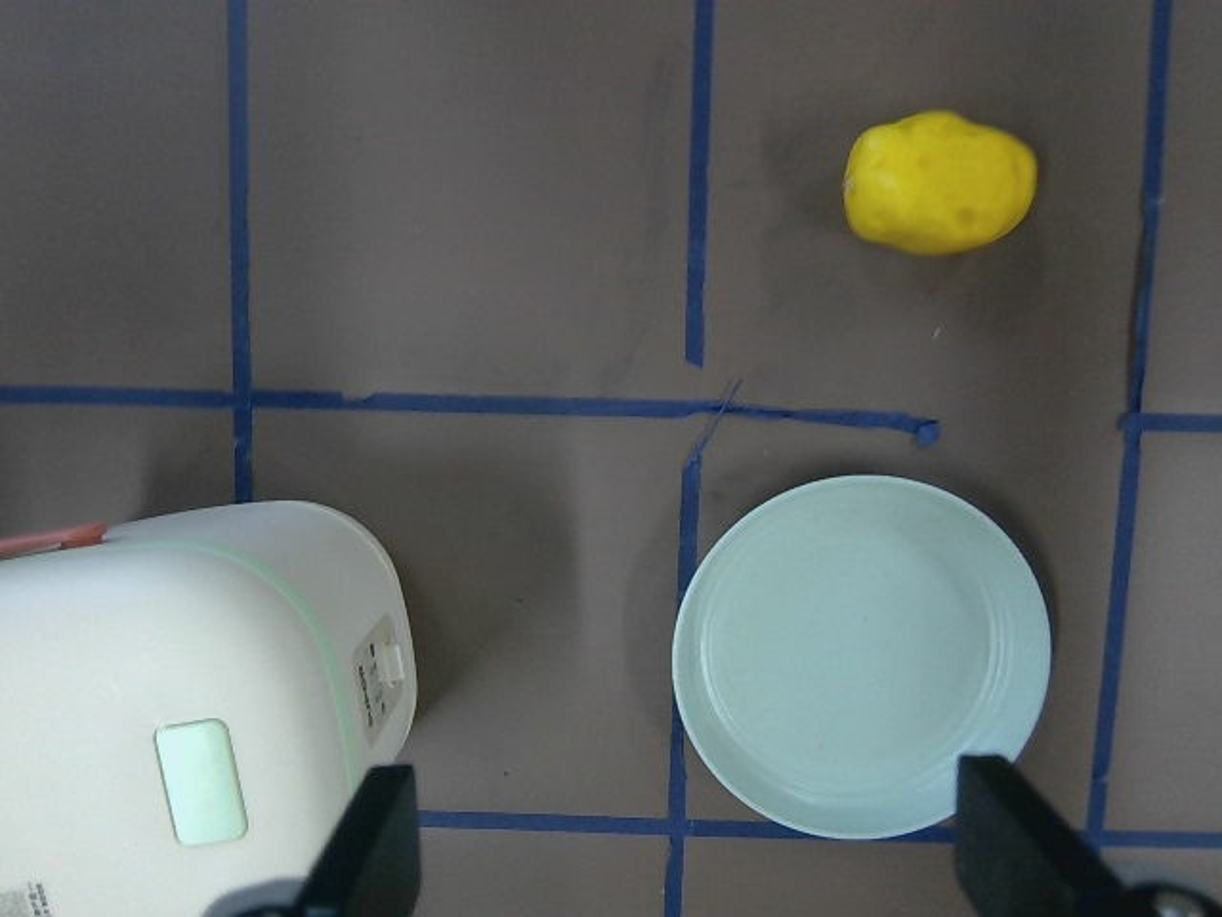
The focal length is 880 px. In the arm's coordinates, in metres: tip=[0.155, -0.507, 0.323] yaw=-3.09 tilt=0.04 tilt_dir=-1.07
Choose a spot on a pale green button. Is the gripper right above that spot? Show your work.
Pale green button: pixel (193, 749)
Spot straight below the gripper: (650, 530)
Gap right in the image ≈ -0.165 m
Gap up in the image ≈ -0.050 m
Image right, in the arm's axes = (cos(yaw), sin(yaw)) = (cos(-3.09), sin(-3.09)) = (-0.999, -0.052)
Image up, in the arm's axes = (-sin(yaw), cos(yaw)) = (0.052, -0.999)
Move = gap right * image right + gap up * image up = -0.165 * (-0.999, -0.052) + (-0.050) * (0.052, -0.999) = (0.162, 0.059) m
Goal = tip + move = (0.155, -0.507) + (0.162, 0.059) = (0.317, -0.448) m
Length of the move = sqrt(0.162^2 + 0.059^2) = 0.172 m
Lined up (within 0.02 m)? 0.172 >= 0.02, so no
